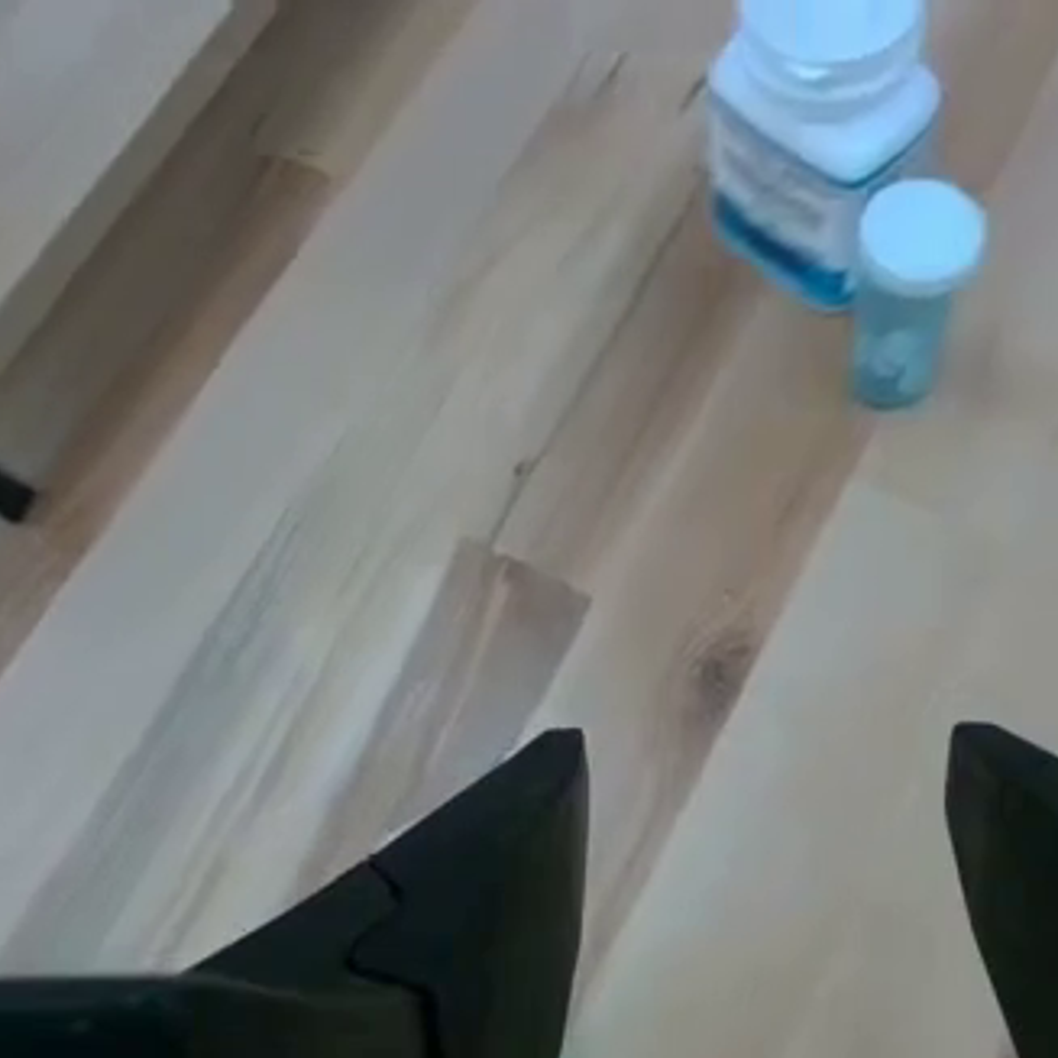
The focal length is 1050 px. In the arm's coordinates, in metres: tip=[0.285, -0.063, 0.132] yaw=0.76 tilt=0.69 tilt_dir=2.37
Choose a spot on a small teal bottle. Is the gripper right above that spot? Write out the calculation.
Small teal bottle: pixel (923, 221)
Where the gripper would land: (737, 882)
Offset right in the image ≈ 0.041 m
Offset up in the image ≈ 0.132 m
Image right, in the arm's axes = (cos(yaw), sin(yaw)) = (cos(0.76), sin(0.76)) = (0.725, 0.689)
Image up, in the arm's axes = (-sin(yaw), cos(yaw)) = (-0.689, 0.725)
Move = offset right × image right + offset up × image up = 0.041 × (0.725, 0.689) + 0.132 × (-0.689, 0.725) = (-0.061, 0.124) m
New position = tip + move = (0.285, -0.063) + (-0.061, 0.124) = (0.224, 0.061) m
Length of the move = √((-0.061)² + 0.124²) = 0.138 m
Lined up (within 0.02 m)? 0.138 ≥ 0.02, so no
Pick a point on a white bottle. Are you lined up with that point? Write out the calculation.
White bottle: pixel (823, 79)
Where the gripper would land: (737, 882)
Offset right in the image ≈ 0.019 m
Offset up in the image ≈ 0.154 m
Image right, in the arm's axes = (cos(yaw), sin(yaw)) = (cos(0.76), sin(0.76)) = (0.725, 0.689)
Image up, in the arm's axes = (-sin(yaw), cos(yaw)) = (-0.689, 0.725)
Move = offset right × image right + offset up × image up = 0.019 × (0.725, 0.689) + 0.154 × (-0.689, 0.725) = (-0.092, 0.125) m
New position = tip + move = (0.285, -0.063) + (-0.092, 0.125) = (0.193, 0.062) m
Length of the move = √((-0.092)² + 0.125²) = 0.155 m
Lined up (within 0.02 m)? 0.155 ≥ 0.02, so no
